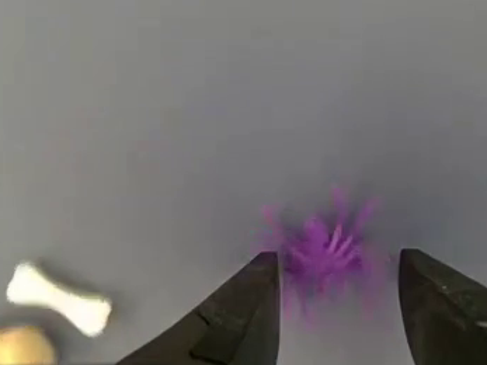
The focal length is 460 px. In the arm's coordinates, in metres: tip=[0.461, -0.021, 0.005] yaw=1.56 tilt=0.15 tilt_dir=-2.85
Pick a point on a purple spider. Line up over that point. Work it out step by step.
Purple spider: pixel (324, 253)
Where the gripper would land: (340, 271)
Error right in the picture ≈ -0.003 m
Error up in the picture ≈ 0.006 m
Picture right, in the arm's axes = (cos(yaw), sin(yaw)) = (cos(1.56), sin(1.56)) = (0.011, 1.000)
Picture up, in the arm's axes = (-sin(yaw), cos(yaw)) = (-1.000, 0.011)
Move = error right × picture right + error up × picture up = -0.003 × (0.011, 1.000) + 0.006 × (-1.000, 0.011) = (-0.006, -0.003) m
New position = tip + move = (0.461, -0.021) + (-0.006, -0.003) = (0.455, -0.024) m
Length of the move = √((-0.006)² + (-0.003)²) = 0.007 m
Lined up before moving (within 0.02 m)? 0.007 < 0.02, so yes
